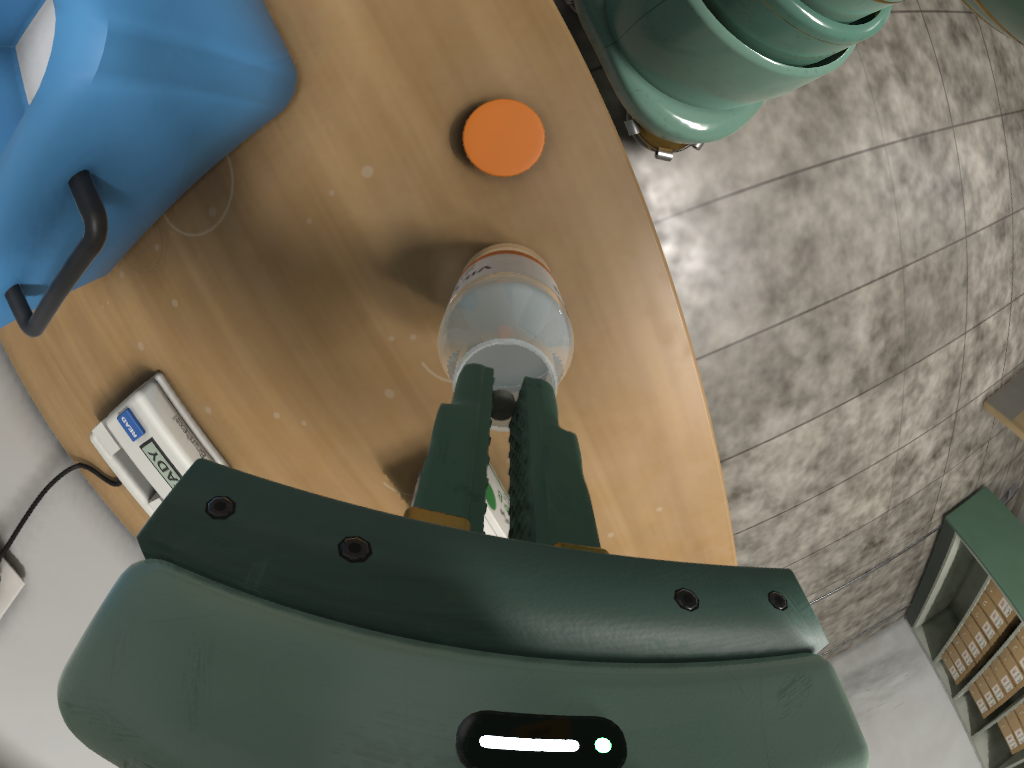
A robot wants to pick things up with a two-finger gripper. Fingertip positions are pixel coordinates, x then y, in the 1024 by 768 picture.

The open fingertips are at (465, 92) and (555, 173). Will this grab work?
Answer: Yes

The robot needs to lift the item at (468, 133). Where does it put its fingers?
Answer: [[446, 148], [562, 131]]

